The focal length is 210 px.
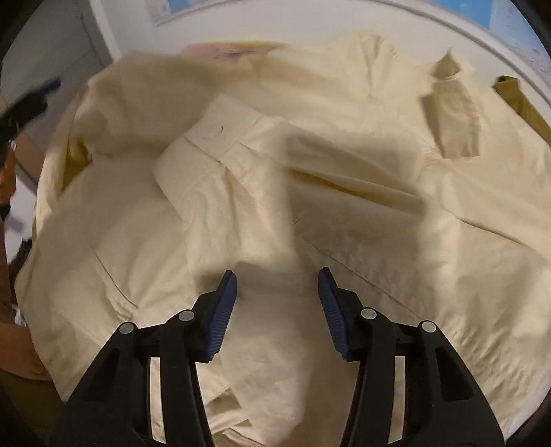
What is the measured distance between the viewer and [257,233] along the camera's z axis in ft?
0.414

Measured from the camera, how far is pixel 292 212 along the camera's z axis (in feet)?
0.410

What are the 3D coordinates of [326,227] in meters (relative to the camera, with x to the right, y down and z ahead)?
(0.030, 0.001, 0.124)

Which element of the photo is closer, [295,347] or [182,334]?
[182,334]

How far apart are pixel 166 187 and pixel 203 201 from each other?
3.8 centimetres

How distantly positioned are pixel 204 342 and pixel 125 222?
134 millimetres

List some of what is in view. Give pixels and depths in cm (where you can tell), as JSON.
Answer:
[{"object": "buttoned cuff", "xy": [210, 137], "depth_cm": 14.5}, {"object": "big cream cotton jacket", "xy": [275, 165], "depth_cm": 13.1}, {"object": "mustard-olive jacket", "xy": [517, 96]}]

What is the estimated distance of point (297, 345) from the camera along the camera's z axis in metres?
0.107

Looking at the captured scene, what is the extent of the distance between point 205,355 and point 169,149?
154mm

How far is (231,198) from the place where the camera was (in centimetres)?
13.2

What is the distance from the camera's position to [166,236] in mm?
140

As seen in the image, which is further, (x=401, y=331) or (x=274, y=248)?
(x=274, y=248)

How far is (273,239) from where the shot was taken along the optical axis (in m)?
0.123

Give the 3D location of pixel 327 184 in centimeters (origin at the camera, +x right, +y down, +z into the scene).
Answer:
(3.2, -2.6, 13.1)

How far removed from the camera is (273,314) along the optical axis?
0.374 ft

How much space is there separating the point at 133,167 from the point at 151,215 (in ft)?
0.189

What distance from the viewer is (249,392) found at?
97 mm
